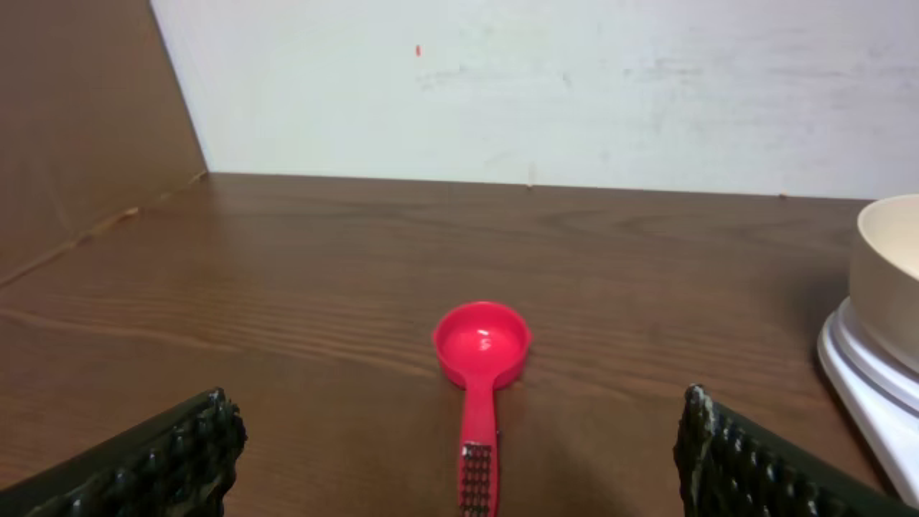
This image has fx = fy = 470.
1. For alignment with the scale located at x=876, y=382, is a rightward move of the end effector required? Answer in JSON.
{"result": true}
2. How far ahead of the fingertips, along the gripper's axis, is the bowl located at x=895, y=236, in cm? Answer in JSON.
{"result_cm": 22.5}
3. Estimate how far from the lens the red plastic scoop is. Answer in cm. Answer in JSON.
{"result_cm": 33.8}
4. Is the red plastic scoop leftward or rightward of the gripper? Answer in JSON.
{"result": "right"}
5. how far do the fingers have to go forward to get to the scale
Answer in cm. Answer in JSON.
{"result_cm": 13.7}
6. Estimate the left/right move needed to align the gripper with the bowl. Answer in cm. Answer in JSON. Count right as positive.
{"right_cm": 29.9}
